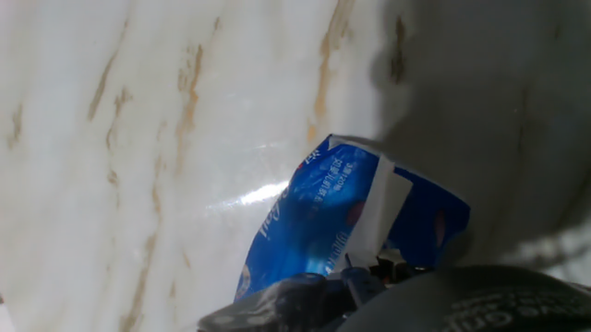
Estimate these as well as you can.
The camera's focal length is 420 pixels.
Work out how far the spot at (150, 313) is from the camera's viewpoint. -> It's roughly 300 mm from the lens.
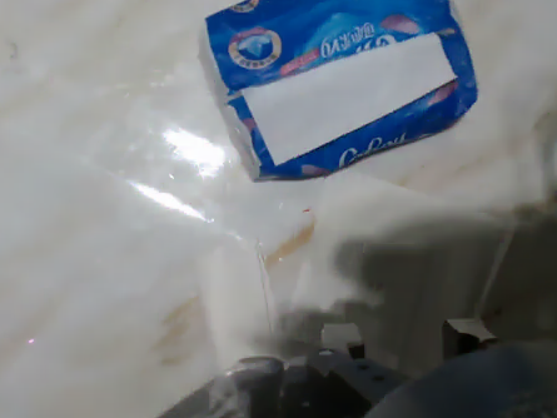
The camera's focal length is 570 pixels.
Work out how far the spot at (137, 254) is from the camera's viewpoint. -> It's roughly 370 mm from the lens.
